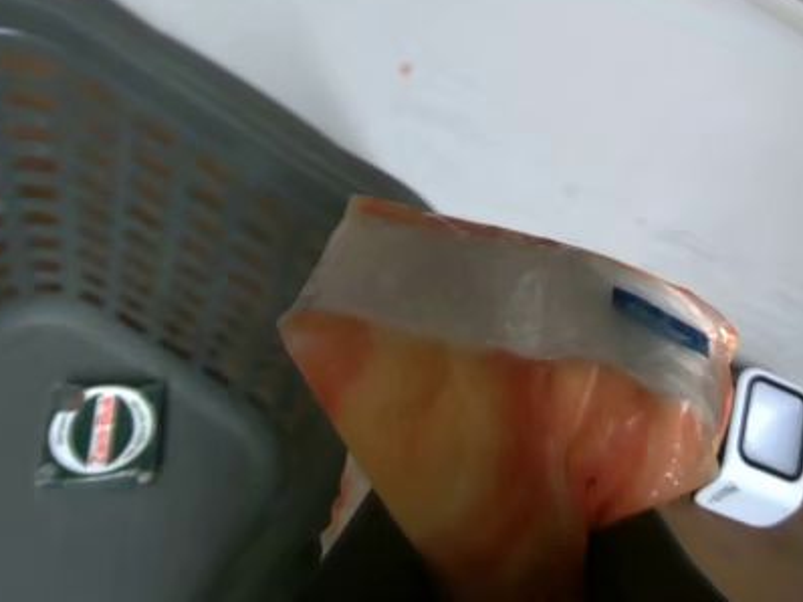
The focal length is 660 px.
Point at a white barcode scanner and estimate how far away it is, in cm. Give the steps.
Location: (757, 489)
Endpoints: (740, 521), (790, 385)
Apparent span = sqrt((790 - 740)^2 + (521 - 385)^2) = 145 px
True span ≈ 13.3 cm
Distance from the camera = focal length * true span / apparent span = 660 * 13.3 / 145 = 60.5 cm
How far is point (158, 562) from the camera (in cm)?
39.7
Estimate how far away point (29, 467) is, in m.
0.399
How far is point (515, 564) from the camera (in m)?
0.065
